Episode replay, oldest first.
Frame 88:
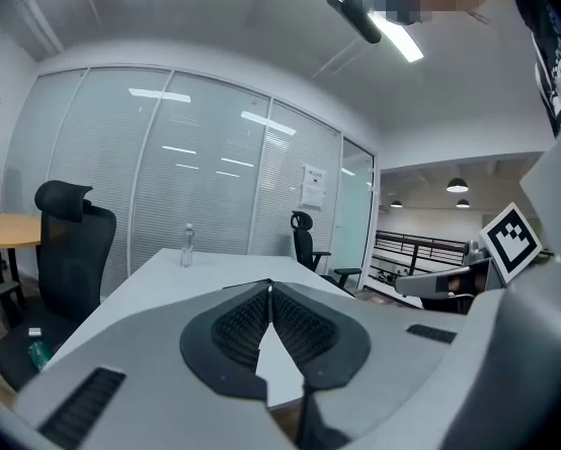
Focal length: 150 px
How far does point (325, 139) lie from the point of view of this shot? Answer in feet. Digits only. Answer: 5.8
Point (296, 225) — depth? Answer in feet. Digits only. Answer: 5.3
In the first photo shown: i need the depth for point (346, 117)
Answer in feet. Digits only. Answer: 6.3
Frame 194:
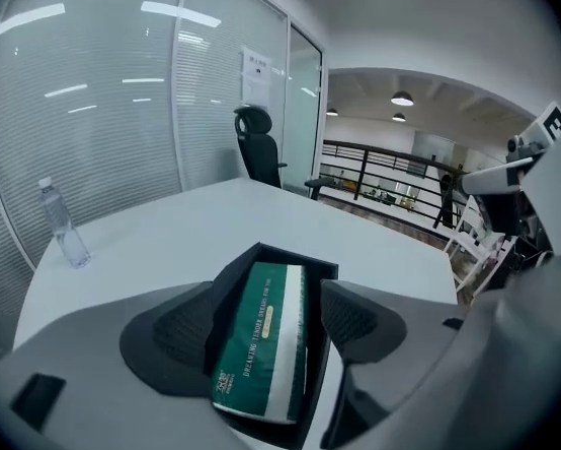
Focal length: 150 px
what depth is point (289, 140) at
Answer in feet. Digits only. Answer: 5.1
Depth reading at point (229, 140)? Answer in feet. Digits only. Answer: 3.2
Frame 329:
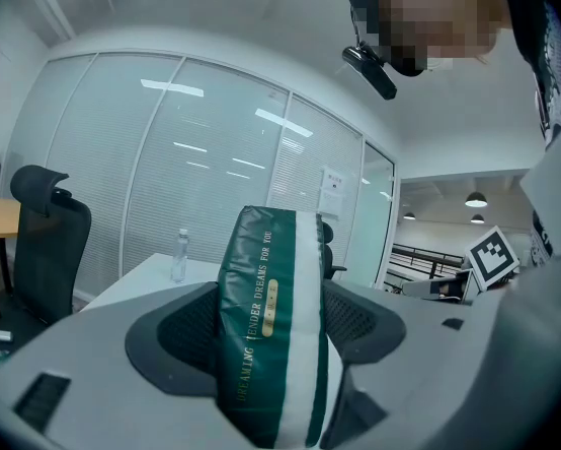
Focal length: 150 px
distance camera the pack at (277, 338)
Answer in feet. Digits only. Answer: 0.2
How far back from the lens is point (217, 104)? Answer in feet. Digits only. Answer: 3.2
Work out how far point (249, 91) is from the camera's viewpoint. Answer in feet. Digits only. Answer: 3.5
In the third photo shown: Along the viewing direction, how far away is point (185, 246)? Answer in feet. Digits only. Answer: 1.8
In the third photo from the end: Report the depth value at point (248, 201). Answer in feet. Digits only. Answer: 4.6
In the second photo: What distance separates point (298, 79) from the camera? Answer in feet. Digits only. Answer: 4.3
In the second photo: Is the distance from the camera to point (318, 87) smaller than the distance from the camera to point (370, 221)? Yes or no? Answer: No
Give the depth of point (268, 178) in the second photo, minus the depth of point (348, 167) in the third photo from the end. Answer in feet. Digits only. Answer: -3.7
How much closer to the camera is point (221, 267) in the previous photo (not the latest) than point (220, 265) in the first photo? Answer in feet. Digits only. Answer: 1.8
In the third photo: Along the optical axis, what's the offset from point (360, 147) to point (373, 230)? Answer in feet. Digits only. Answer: 1.0
